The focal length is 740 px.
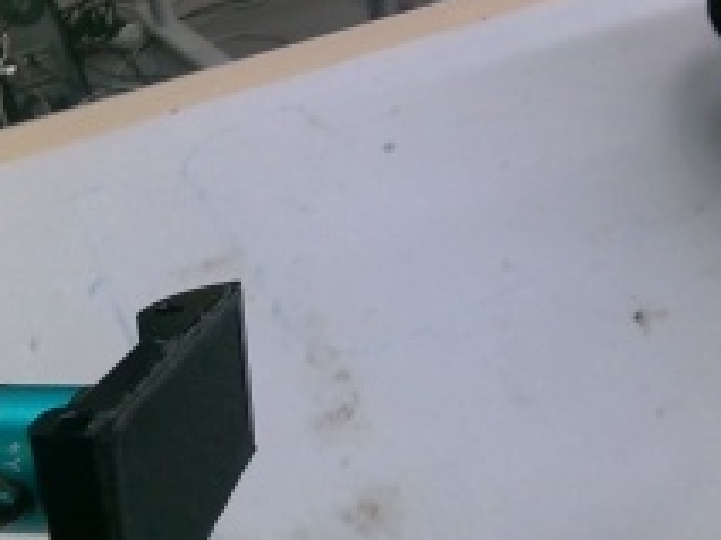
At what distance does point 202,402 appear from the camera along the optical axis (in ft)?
0.29

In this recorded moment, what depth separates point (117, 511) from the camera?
0.07 meters

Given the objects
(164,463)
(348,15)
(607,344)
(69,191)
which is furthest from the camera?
(348,15)

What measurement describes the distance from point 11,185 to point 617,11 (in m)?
0.36

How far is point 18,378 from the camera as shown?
0.930 ft

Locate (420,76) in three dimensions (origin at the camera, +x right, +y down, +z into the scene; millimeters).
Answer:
(35, -109, 418)

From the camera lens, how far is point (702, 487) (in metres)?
0.22

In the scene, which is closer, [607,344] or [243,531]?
[243,531]

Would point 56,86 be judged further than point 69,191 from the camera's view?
Yes

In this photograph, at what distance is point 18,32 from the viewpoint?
1475mm

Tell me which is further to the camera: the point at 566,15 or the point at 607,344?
the point at 566,15

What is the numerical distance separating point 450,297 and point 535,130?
12.5 centimetres

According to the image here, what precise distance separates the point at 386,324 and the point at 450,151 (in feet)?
0.39

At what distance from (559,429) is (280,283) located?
0.13 meters

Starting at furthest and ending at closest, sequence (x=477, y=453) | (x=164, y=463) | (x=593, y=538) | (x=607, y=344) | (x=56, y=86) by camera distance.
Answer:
(x=56, y=86) → (x=607, y=344) → (x=477, y=453) → (x=593, y=538) → (x=164, y=463)

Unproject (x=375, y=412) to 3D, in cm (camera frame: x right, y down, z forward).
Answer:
(0.6, 4.9, 25.4)

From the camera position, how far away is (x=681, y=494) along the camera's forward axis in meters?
0.22

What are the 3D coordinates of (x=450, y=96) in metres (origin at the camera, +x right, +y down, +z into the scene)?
(0.050, -0.094, 0.400)

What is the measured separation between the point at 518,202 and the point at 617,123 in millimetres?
84

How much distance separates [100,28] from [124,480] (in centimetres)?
196.6

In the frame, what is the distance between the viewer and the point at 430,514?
8.80 inches

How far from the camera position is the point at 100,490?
71 millimetres

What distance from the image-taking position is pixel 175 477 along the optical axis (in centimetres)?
8.2
